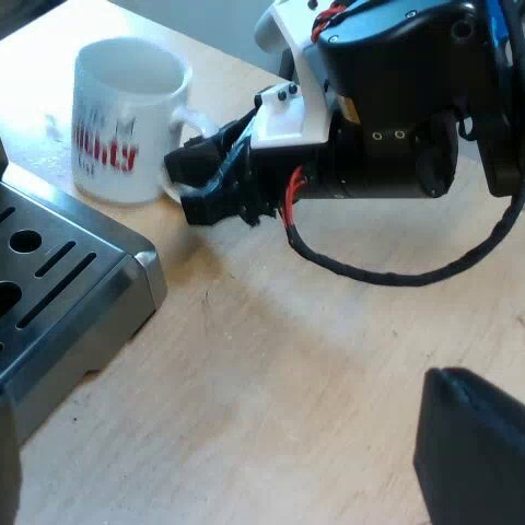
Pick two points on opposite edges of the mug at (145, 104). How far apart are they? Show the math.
Real size ≈ 11.3 cm
Edge pixels: (142, 201), (147, 40)
Size in pixels = sqrt((147 - 142)^2 + (201 - 40)^2) = 161 px
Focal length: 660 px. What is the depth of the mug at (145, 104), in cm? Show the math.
Depth = focal length * real size / size in pixels = 660 * 11.3 / 161 = 46.3 cm
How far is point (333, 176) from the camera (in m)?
0.369
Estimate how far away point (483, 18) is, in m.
0.272
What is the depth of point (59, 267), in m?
0.385
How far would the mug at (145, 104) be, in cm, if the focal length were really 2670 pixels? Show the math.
Depth = focal length * real size / size in pixels = 2670 * 11.3 / 161 = 187.4 cm
